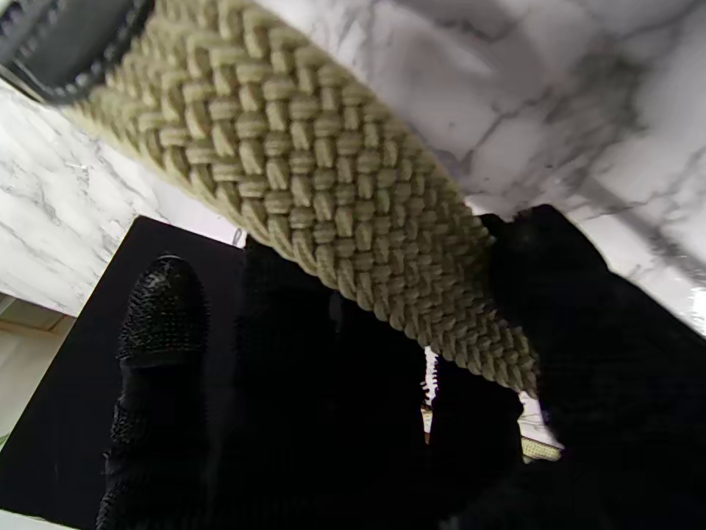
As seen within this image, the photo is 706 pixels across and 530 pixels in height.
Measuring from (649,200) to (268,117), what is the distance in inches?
5.13

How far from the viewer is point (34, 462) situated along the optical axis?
6.57 inches

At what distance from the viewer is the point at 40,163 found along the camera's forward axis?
20.2cm

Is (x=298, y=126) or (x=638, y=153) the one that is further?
(x=638, y=153)

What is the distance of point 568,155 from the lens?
4.90 inches

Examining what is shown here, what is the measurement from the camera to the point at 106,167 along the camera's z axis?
0.190 meters

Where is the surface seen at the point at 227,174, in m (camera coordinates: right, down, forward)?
(-0.020, -0.015, 0.066)

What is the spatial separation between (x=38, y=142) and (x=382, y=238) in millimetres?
193

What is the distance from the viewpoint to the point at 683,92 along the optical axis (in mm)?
100

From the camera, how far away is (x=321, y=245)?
0.074 metres

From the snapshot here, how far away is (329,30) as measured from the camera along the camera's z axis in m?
0.109

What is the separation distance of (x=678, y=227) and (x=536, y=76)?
0.265 feet

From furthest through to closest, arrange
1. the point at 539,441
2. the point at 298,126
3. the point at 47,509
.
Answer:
the point at 539,441, the point at 47,509, the point at 298,126

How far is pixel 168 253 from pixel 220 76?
178 mm

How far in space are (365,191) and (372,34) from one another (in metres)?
0.059

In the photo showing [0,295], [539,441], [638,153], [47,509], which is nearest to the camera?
[638,153]

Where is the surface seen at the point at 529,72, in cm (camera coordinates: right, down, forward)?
(4.6, -5.0, 10.5)

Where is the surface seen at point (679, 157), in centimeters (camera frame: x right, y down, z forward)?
(9.4, -3.1, 11.5)

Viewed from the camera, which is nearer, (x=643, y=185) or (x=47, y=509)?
(x=643, y=185)

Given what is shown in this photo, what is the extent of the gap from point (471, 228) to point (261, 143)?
1.79 inches

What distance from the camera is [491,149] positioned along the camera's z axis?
129 mm

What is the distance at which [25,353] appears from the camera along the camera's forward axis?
0.529 m

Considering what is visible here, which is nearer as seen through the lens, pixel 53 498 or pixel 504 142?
pixel 504 142
